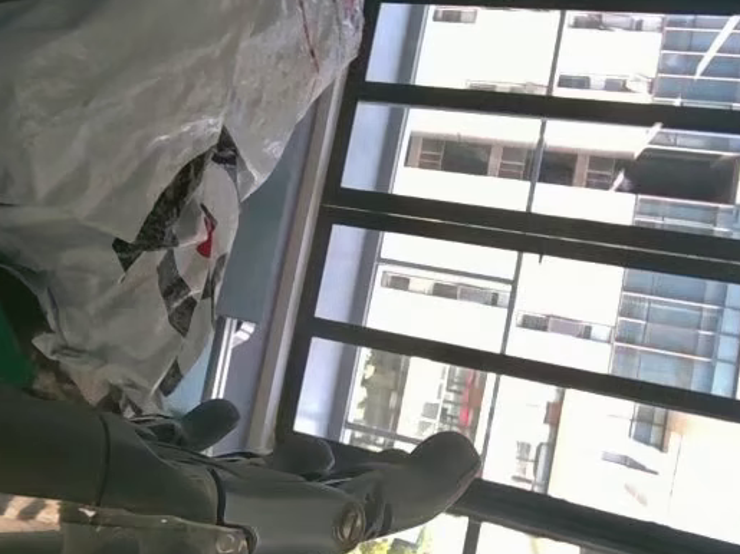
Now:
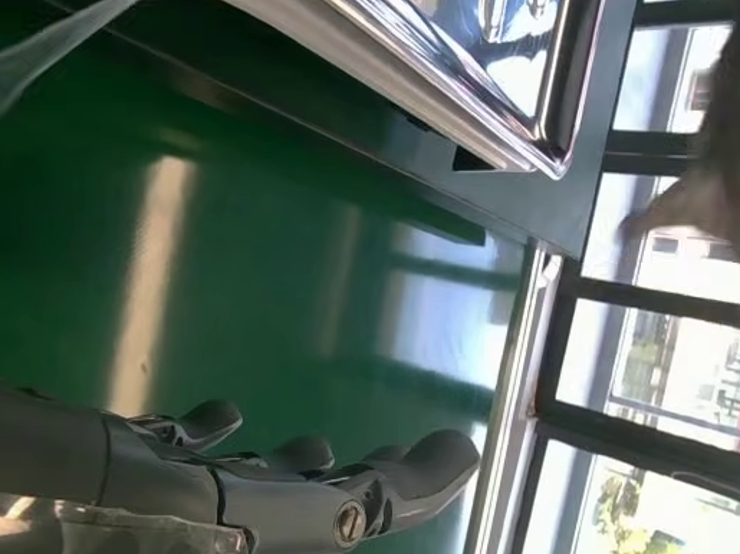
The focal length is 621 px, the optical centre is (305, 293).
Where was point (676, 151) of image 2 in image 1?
[398, 210]
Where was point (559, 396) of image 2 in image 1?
[296, 427]
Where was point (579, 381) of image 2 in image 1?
[316, 411]
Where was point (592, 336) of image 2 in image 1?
[328, 370]
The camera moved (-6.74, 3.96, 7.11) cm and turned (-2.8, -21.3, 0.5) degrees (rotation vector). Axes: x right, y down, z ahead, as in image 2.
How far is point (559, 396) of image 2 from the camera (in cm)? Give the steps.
In image 1: (296, 427)
Lens distortion: small
Without the rotation = (296, 427) rotated by (2.8, 21.3, -0.5) degrees = (537, 402)
Shift in x = 537 - 559 = -22 px
Pixels from centre = 537 - 305 = 232 px
Depth = (focal length * move right - pixels from centre * move ahead) / shift = (621 * (-6.74) - 232 * 7.11) / (-22) = (-4185.54 - 1649.52) / (-22) = -5835.06 / (-22) = 265.2 cm
